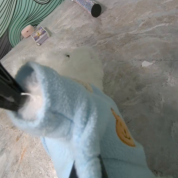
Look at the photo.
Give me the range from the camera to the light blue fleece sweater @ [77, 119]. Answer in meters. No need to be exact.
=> around 0.07 meters
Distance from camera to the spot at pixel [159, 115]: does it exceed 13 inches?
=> no
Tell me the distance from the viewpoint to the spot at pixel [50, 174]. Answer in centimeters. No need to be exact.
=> around 23 centimeters
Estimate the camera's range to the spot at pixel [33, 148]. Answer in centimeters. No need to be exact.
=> around 27 centimeters
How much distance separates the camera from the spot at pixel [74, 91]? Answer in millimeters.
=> around 78 millimeters
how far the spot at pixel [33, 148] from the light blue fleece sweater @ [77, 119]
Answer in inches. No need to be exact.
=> around 10 inches
